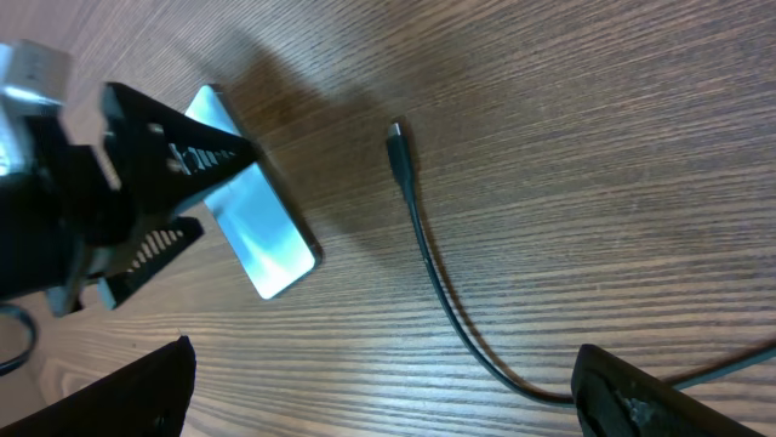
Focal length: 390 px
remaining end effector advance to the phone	7 inches
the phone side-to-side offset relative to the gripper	Left by 3 inches
